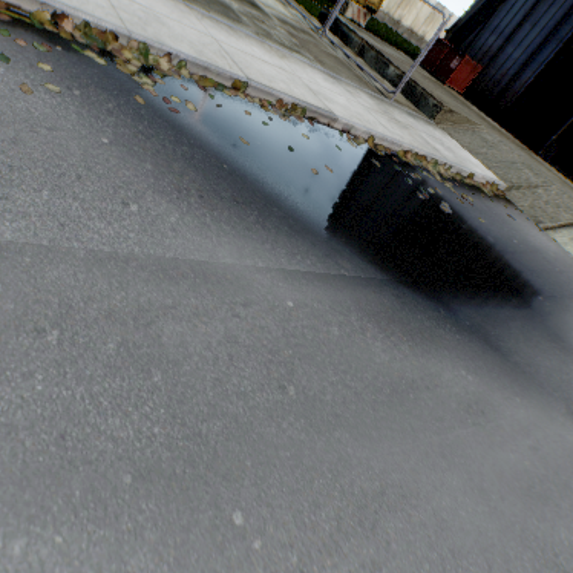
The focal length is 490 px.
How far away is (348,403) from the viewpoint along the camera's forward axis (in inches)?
131

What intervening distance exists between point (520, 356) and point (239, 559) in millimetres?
4445

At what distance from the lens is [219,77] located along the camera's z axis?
6.80 metres

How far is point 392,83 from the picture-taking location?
1538cm

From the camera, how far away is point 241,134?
598 centimetres

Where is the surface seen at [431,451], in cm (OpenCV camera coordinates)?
(98, 114, 345)

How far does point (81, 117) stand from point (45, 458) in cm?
322

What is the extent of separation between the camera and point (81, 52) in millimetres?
5155

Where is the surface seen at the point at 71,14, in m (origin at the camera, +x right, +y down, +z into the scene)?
(-2.42, -3.04, 5.36)

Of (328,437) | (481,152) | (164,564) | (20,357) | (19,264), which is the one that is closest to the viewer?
(164,564)

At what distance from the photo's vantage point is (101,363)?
2.45m

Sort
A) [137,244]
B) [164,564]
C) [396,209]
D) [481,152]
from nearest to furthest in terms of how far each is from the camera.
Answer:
[164,564]
[137,244]
[396,209]
[481,152]

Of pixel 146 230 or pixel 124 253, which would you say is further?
pixel 146 230

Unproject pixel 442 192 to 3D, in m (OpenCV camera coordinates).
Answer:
(2.84, -1.74, 9.40)

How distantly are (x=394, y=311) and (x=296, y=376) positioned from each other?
179 cm

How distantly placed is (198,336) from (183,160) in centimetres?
227

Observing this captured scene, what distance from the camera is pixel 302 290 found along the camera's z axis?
4078 mm

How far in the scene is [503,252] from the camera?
28.1 ft

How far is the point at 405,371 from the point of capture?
4.03 metres

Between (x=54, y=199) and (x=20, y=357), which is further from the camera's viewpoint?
(x=54, y=199)

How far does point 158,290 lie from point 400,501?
6.40 feet

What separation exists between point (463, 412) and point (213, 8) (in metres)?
9.06

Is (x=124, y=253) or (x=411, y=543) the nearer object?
(x=411, y=543)
